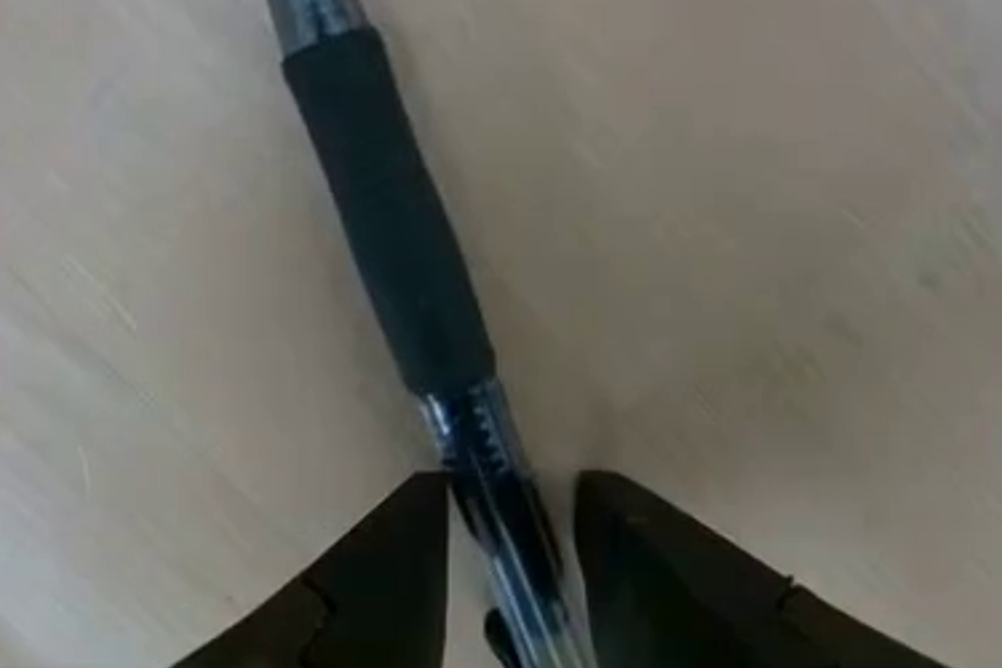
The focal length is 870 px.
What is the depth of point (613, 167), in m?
0.090
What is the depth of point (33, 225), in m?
0.103
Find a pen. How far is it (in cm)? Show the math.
Pixel: (338, 68)
Endpoints: (399, 370), (487, 338)
Span in pixels = √((487 − 399)² + (370 − 338)²) = 94 px
Physical span ≈ 1.0 cm
Depth = focal length × physical span / span in pixels = 870 × 1.0 / 94 = 9.3 cm
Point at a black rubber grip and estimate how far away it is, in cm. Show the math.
Pixel: (396, 225)
Endpoints: (327, 40), (456, 388)
Span in pixels = √((456 − 327)² + (388 − 40)²) = 371 px
Physical span ≈ 3.8 cm
Depth = focal length × physical span / span in pixels = 870 × 3.8 / 371 = 8.9 cm
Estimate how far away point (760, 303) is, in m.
0.093
